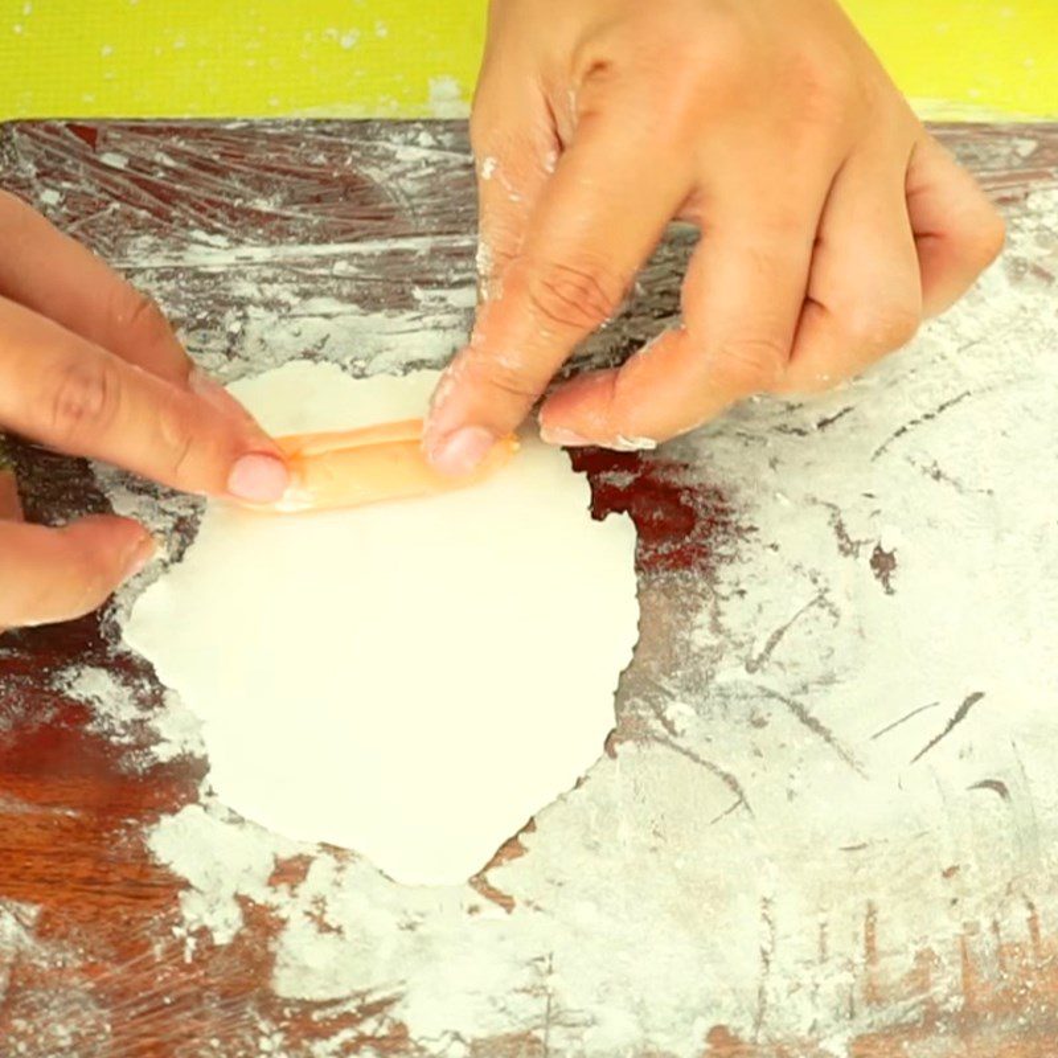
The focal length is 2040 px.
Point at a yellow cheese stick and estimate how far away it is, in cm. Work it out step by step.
Location: (370, 467)
Endpoints: (257, 507), (513, 454)
Size in pixels = sqrt((513 - 257)**2 + (507 - 454)**2) = 261 px
Real size ~ 5.0 cm
Distance from the camera = focal length * real size / size in pixels = 2040 * 5.0 / 261 = 39.1 cm
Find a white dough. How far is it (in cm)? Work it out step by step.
Location: (400, 647)
Endpoints: (134, 615), (618, 671)
Size in pixels = sqrt((618 - 134)**2 + (671 - 615)**2) = 487 px
Real size ~ 9.3 cm
Distance from the camera = focal length * real size / size in pixels = 2040 * 9.3 / 487 = 39.0 cm
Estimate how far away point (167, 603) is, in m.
0.39
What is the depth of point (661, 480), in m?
0.41
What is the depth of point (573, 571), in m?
0.40
